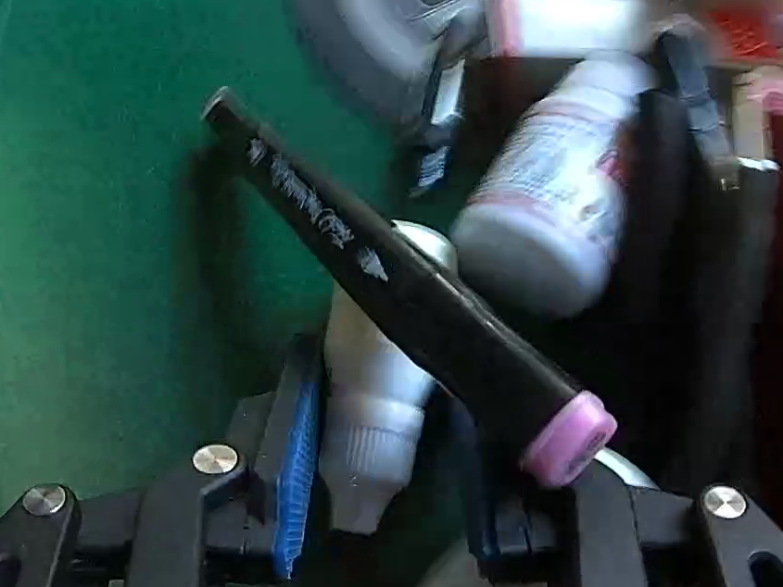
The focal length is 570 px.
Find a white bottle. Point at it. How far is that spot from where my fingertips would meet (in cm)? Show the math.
Where the fingertips would meet: at (376, 359), depth ~ 13.1 cm
White bottle: at (538, 231), depth ~ 10.5 cm
Forward = object depth - fingertip depth = 10.5 - 13.1 = -2.6 cm
Right of the fingertips ~ 3.1 cm
Down from the fingertips ~ -3.1 cm
Distance = sqrt(forward**2 + right**2 + down**2) = sqrt((-2.6)**2 + 3.1**2 + (-3.1)**2) = 5.1 cm
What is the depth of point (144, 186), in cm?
17.7
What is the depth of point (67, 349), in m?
0.148
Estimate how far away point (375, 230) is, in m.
0.097
